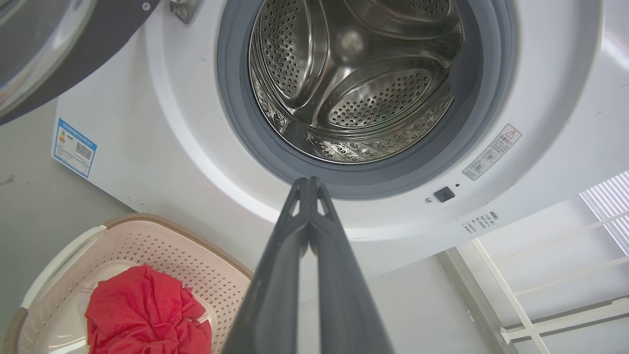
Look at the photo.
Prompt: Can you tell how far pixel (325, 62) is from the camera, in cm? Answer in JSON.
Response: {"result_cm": 64.6}

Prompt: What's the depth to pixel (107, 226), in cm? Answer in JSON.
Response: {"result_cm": 32.7}

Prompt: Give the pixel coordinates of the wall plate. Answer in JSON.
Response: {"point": null}

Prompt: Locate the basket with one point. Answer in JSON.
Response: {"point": [162, 251]}

